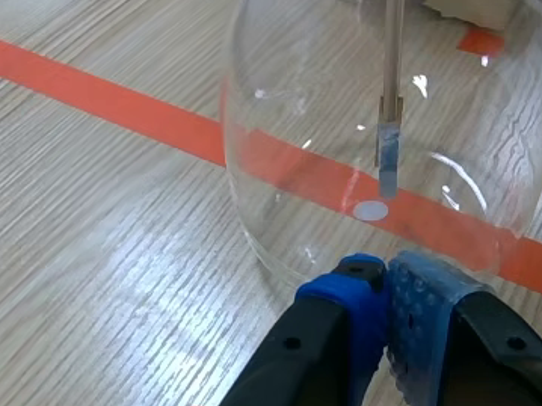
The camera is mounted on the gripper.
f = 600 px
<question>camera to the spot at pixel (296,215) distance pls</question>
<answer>The depth is 20.7 centimeters.</answer>
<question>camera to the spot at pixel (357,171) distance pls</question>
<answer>The depth is 21.7 centimeters.</answer>
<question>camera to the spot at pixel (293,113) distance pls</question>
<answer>The depth is 24.2 centimeters.</answer>
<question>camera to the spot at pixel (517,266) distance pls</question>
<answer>The depth is 18.5 centimeters.</answer>
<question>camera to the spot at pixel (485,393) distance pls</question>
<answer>The depth is 10.0 centimeters.</answer>
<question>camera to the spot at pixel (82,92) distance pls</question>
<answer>The depth is 26.5 centimeters.</answer>
